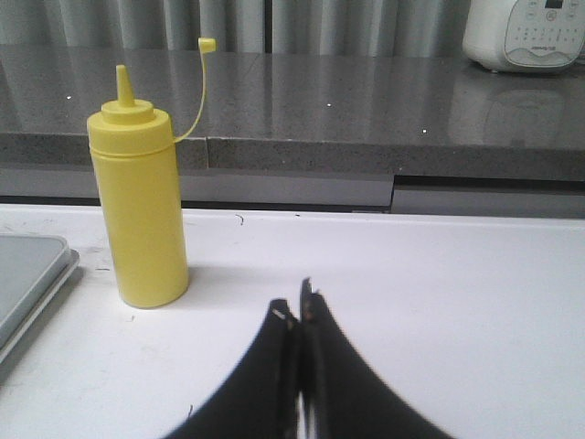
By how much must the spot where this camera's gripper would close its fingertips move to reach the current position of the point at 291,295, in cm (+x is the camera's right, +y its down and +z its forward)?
(-0.2, 4.9, 30.2)

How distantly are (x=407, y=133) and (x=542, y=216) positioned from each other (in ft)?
0.657

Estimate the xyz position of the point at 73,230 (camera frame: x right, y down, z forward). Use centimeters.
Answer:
(-24.6, 2.4, 51.5)

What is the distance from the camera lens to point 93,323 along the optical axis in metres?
0.380

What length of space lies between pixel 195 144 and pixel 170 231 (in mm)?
170

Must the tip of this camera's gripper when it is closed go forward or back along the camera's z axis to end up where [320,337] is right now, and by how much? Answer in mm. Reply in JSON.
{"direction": "back", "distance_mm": 27}

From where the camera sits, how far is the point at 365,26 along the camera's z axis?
1061 millimetres

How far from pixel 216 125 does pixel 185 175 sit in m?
0.072

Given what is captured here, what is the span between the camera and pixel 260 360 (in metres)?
0.082

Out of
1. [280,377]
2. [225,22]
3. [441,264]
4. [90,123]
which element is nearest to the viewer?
[280,377]

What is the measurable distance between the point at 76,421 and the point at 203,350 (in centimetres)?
9.6

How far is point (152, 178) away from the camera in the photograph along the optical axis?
0.343 meters

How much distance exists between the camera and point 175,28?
41.47 inches

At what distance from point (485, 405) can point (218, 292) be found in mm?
236

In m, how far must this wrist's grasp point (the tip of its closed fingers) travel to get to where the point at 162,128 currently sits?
0.262

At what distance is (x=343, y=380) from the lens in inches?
2.95

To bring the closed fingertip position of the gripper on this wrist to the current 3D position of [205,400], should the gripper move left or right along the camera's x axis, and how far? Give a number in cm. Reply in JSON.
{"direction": "left", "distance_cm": 6.2}

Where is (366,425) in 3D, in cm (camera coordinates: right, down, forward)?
(1.1, 3.0, 6.2)

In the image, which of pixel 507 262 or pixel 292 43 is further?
pixel 292 43

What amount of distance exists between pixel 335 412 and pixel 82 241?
1.596ft

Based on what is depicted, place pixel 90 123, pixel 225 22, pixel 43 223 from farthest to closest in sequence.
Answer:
pixel 225 22 > pixel 43 223 > pixel 90 123

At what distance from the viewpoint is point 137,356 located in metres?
0.350

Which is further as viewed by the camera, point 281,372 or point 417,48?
point 417,48

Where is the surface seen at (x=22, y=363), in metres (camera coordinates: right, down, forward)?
(-0.200, 0.116, 0.340)

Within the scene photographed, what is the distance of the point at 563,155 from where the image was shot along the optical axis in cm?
50.9

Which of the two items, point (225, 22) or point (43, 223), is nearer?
point (43, 223)

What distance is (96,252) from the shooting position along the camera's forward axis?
1.560 ft
